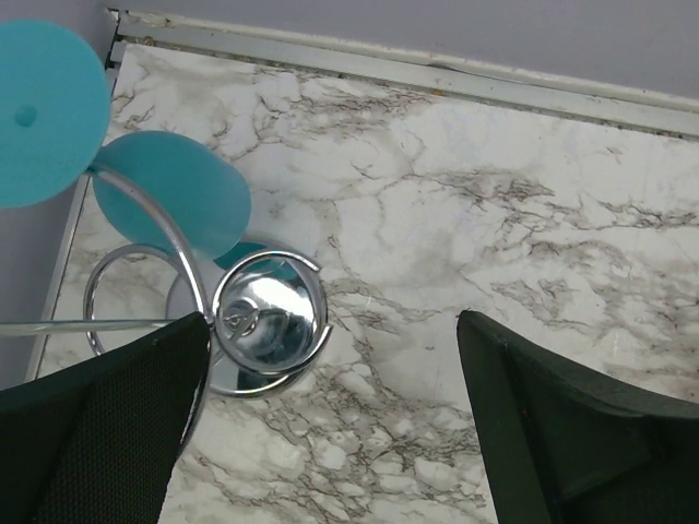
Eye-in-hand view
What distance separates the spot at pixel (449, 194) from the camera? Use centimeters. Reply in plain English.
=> The depth is 39.1 centimetres.
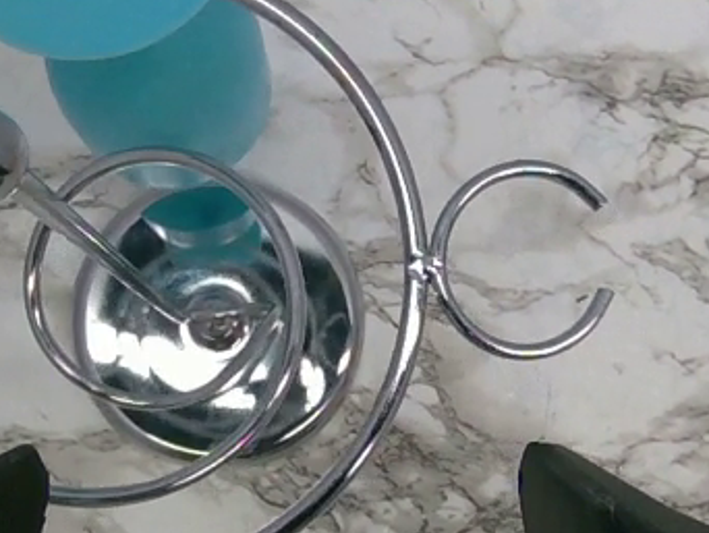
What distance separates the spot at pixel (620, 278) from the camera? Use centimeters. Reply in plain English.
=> The depth is 44.0 centimetres.
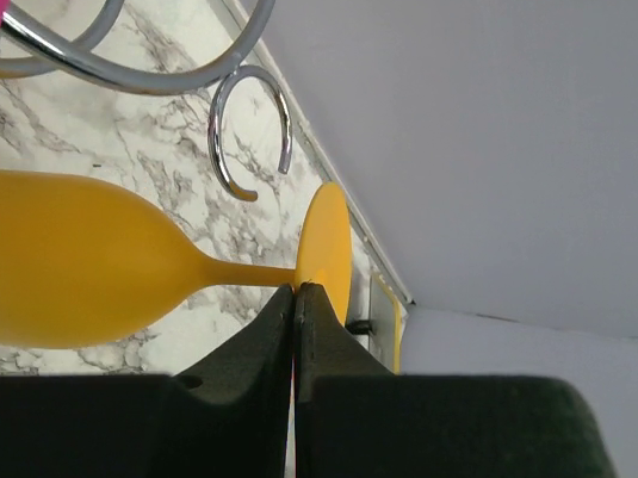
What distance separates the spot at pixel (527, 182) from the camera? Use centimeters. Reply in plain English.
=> The depth is 56.6 centimetres.
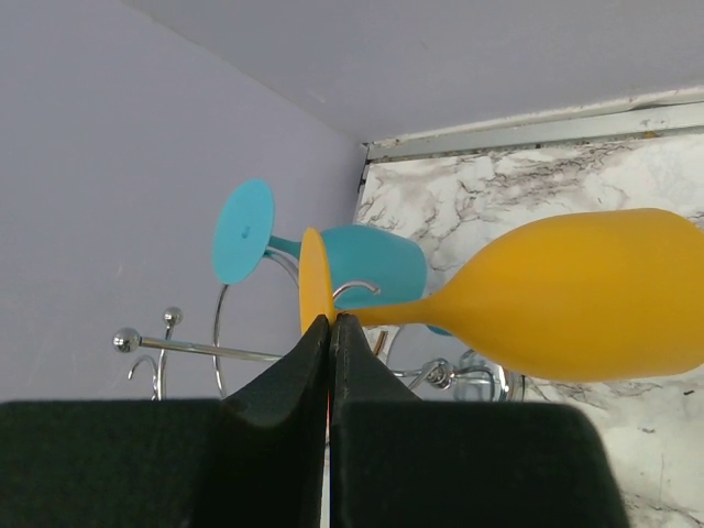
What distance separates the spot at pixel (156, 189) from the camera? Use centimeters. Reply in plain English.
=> The depth is 44.2 centimetres.
